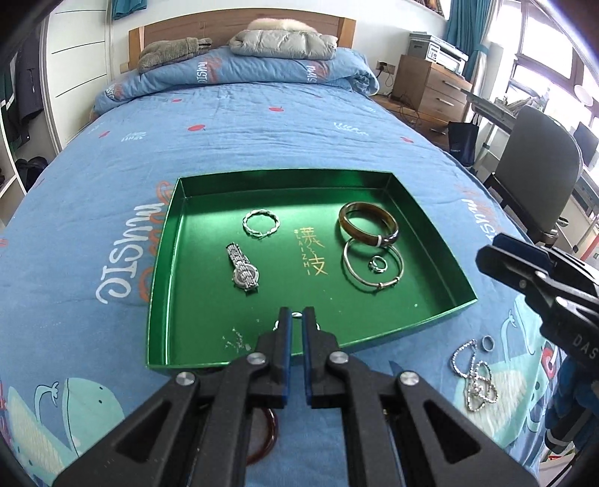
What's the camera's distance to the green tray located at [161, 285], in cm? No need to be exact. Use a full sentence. The estimated depth of the green tray located at [161, 285] from the camera is 17 cm.
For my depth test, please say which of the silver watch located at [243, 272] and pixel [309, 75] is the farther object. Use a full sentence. Of the two, the silver watch located at [243, 272] and pixel [309, 75], the farther is pixel [309, 75].
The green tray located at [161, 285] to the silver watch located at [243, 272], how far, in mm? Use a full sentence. Going straight from the green tray located at [161, 285] to the silver watch located at [243, 272] covers 75 mm.
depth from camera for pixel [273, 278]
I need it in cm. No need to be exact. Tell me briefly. Pixel [273, 278] has a depth from the camera of 21 cm.
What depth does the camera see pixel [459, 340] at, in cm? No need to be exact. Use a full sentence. The estimated depth of pixel [459, 340] from the camera is 18 cm.
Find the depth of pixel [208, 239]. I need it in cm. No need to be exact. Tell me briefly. Looking through the camera, pixel [208, 239] is about 23 cm away.
